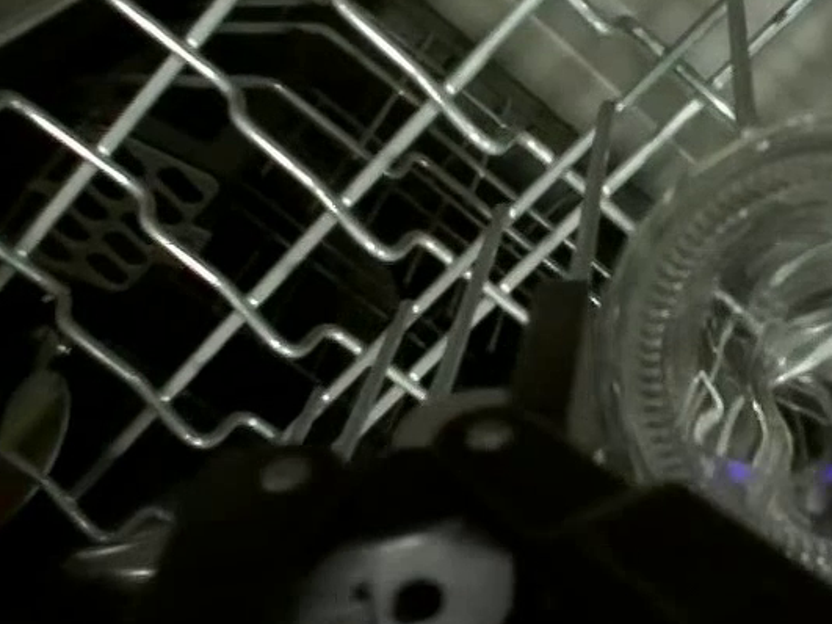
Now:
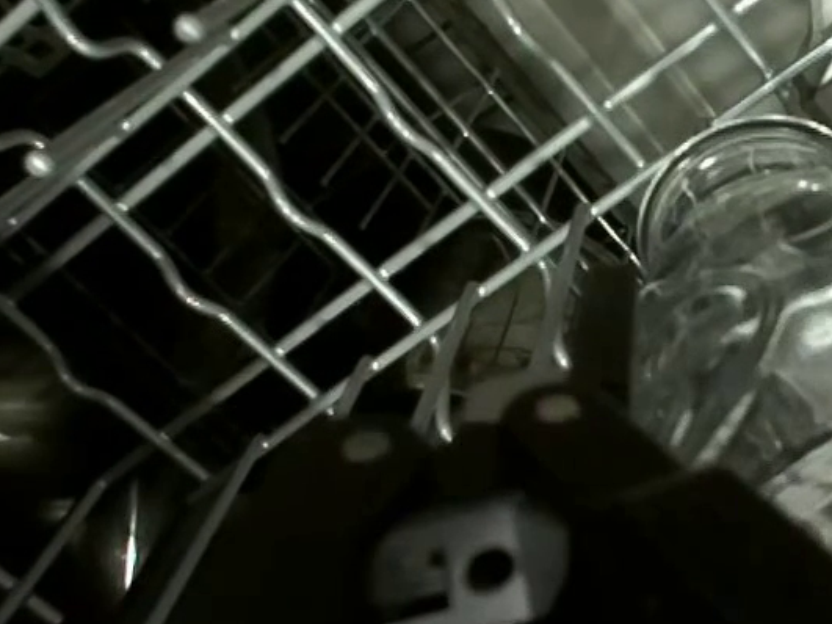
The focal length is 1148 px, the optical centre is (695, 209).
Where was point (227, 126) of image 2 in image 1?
[417, 383]
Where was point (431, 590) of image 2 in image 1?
on the gripper
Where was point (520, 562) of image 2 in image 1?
on the gripper
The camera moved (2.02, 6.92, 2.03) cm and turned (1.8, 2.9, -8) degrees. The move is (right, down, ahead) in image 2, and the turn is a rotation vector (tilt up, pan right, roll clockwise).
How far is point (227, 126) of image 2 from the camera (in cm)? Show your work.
In image 1: (417, 383)
Lens distortion: small
Corrected for the turn = (417, 383) rotated by (-1.8, -2.9, 8) degrees = (329, 377)
Disparity in y = 377 - 126 = 251 px
Pixels from centre = 377 - 209 = 168 px
Depth = (focal length × move down - pixels from centre × move ahead) / disparity = (1148 × 6.92 - 168 × 2.03) / 251 = (7944.16 - 341.04) / 251 = 7603.12 / 251 = 30.3 cm
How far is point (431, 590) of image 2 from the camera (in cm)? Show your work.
In image 1: it moves with the camera, so can't triangulate
Estimated depth ≈ 11.4 cm
